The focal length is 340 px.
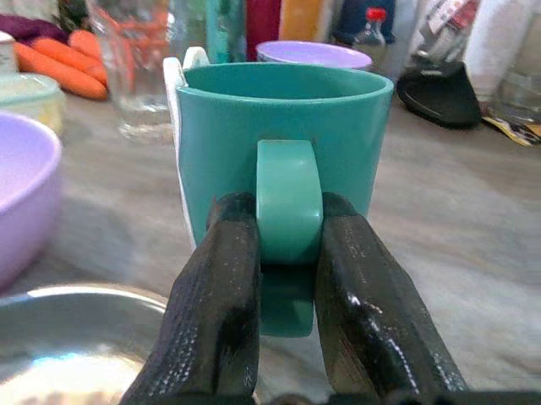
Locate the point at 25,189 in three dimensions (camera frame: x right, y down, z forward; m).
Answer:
(-0.100, -0.003, 0.138)

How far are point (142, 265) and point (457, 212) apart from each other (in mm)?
231

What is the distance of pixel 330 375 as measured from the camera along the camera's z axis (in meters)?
0.071

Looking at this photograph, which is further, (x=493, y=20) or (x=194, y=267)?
(x=493, y=20)

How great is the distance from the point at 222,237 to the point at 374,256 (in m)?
0.030

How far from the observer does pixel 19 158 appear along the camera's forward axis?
0.642 feet

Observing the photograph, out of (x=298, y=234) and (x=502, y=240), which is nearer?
(x=298, y=234)

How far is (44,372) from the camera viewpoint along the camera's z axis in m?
0.131

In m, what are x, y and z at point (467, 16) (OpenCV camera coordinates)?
(0.235, -0.217, 0.407)

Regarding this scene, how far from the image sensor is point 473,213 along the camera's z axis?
26.5 cm

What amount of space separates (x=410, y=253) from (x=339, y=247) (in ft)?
0.569

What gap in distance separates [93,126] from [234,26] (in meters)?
0.177

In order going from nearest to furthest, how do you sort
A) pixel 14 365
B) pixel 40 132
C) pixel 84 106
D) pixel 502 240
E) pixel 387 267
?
1. pixel 387 267
2. pixel 14 365
3. pixel 40 132
4. pixel 502 240
5. pixel 84 106

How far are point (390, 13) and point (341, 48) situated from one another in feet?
0.275

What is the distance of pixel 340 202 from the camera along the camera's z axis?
84 mm

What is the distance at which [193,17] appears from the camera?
31.5cm

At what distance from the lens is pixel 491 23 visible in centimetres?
39.4

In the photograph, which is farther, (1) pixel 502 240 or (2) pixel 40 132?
(1) pixel 502 240

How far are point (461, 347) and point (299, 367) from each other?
0.081 metres

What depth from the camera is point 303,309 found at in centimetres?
8.4

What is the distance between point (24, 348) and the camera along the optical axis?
0.133 m

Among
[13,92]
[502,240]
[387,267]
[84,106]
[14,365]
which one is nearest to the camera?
[387,267]

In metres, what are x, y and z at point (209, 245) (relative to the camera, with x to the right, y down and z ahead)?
(-0.012, 0.010, 0.068)
